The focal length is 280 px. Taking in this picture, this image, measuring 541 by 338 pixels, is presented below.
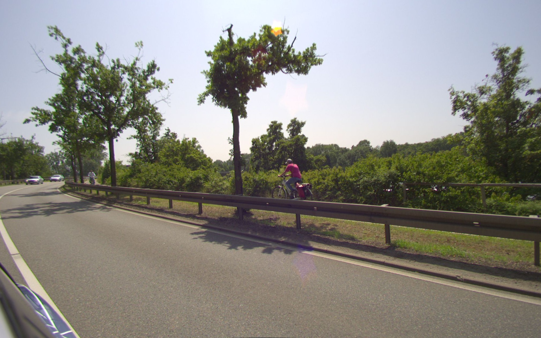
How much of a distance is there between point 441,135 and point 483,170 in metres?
3.75

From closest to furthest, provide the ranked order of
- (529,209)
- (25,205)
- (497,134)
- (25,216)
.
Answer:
(529,209) < (497,134) < (25,216) < (25,205)

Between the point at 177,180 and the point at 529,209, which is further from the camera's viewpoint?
the point at 177,180

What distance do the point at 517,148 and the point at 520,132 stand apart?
0.79 m

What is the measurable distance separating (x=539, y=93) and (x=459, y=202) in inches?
166

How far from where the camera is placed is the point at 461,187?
809cm

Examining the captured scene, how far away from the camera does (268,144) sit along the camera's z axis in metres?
19.8

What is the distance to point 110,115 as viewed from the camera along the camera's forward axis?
16.6 m

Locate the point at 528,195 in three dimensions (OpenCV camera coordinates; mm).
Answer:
(7042, 723, 7555)

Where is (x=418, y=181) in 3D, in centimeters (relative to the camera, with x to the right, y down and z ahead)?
(448, 38, 828)

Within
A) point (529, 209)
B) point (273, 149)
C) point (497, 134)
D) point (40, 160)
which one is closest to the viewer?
point (529, 209)

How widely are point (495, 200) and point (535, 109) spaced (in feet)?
11.3

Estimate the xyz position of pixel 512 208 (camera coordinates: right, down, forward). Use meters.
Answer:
(5.90, 0.93, 6.72)

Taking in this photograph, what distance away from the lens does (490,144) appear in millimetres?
10266

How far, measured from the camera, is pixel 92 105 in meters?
14.4

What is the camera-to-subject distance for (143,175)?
22.4 metres

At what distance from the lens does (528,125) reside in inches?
356

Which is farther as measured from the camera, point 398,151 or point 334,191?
point 334,191

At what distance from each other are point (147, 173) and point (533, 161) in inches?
1000

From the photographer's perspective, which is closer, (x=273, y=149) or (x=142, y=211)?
(x=142, y=211)

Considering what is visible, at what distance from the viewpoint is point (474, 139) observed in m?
10.8

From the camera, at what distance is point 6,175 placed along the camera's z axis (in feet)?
185

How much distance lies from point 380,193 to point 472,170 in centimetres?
284
